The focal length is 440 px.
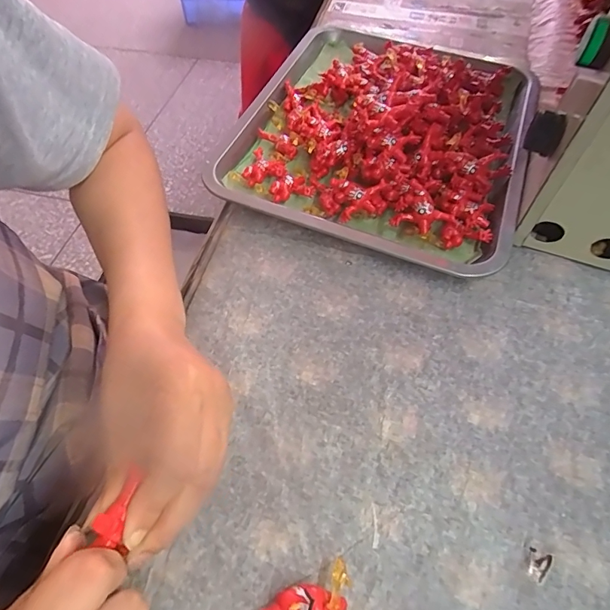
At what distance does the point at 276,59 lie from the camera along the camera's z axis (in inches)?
46.10

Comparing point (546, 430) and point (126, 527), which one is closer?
point (126, 527)

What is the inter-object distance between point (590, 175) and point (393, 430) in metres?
0.217

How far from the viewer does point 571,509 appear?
0.863 feet

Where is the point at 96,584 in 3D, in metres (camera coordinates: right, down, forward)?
(-0.080, 0.106, 0.173)

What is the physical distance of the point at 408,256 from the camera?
0.330m

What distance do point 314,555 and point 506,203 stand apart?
0.297 m

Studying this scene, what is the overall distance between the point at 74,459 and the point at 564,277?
1.304ft

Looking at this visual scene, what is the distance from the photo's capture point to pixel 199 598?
236 mm

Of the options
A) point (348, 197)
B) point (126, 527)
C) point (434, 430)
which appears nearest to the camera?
point (126, 527)

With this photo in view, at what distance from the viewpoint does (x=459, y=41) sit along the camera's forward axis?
1.787 feet

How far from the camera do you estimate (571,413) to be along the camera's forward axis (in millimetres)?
293

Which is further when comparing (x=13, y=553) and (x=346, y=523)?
(x=13, y=553)

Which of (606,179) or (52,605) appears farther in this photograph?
(606,179)

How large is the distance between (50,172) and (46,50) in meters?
0.071

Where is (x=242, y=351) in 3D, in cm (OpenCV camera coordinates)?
(-4.5, 3.1, 30.7)

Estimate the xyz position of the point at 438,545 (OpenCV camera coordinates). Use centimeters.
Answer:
(7.3, 13.1, 25.3)

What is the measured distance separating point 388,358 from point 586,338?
0.469ft

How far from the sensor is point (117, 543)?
191 mm

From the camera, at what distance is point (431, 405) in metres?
0.293

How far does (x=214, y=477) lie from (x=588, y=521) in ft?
0.697

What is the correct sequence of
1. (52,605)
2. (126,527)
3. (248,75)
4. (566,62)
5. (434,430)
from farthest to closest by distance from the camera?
(248,75) → (566,62) → (434,430) → (126,527) → (52,605)

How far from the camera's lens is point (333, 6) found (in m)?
0.580
